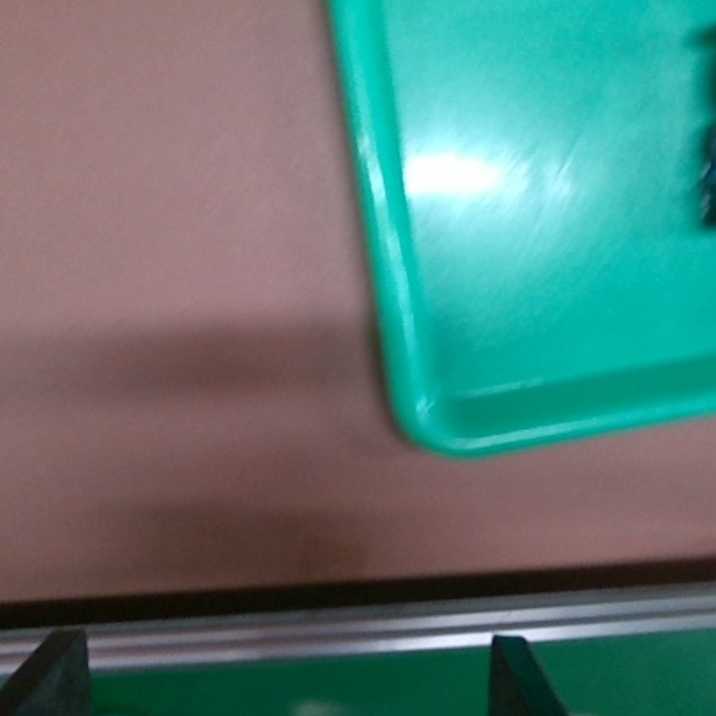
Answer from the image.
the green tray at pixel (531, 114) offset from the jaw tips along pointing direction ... 13 cm
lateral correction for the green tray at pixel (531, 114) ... Right
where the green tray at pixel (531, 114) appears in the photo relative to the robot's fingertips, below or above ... Above
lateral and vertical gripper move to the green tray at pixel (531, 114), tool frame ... 9 cm right; 16 cm up
